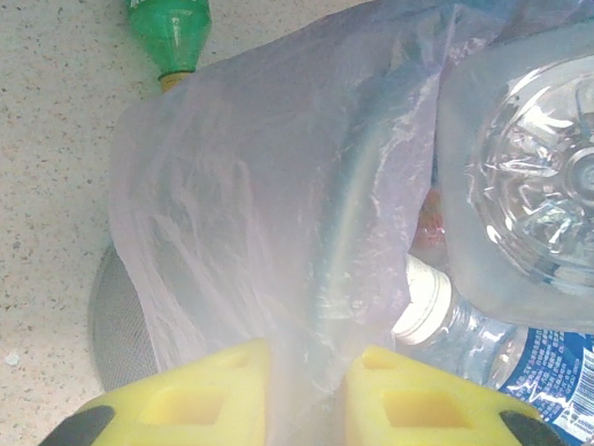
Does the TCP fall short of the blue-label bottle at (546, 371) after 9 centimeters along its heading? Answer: no
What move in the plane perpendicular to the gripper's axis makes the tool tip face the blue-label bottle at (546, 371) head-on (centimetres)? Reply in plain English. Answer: Slide 8.2 centimeters right and 4.8 centimeters down.
